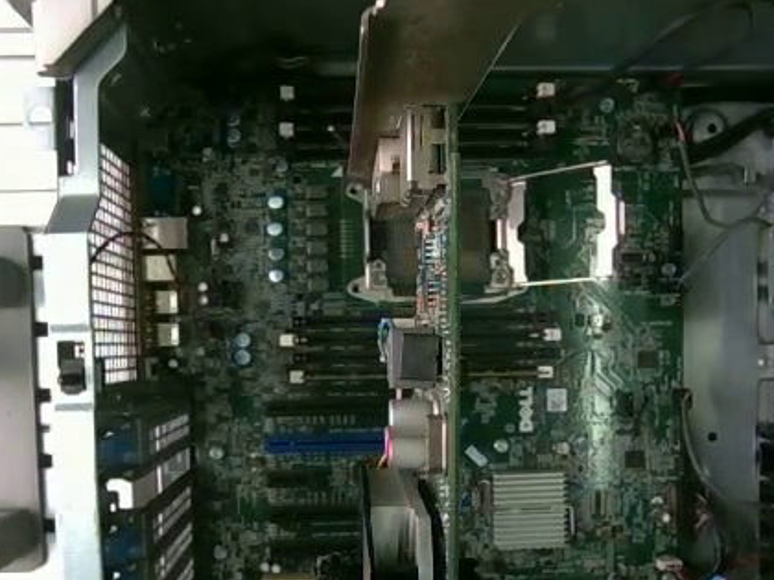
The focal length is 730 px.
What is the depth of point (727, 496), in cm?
43.4
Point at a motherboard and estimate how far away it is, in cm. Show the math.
Location: (557, 245)
Endpoints: (173, 383), (680, 338)
Apparent size = √((680 - 173)² + (383 - 338)²) = 509 px
Real size ≈ 29.5 cm
Depth = focal length × real size / apparent size = 730 × 29.5 / 509 = 42.3 cm
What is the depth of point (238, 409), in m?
0.418
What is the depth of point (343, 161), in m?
0.413
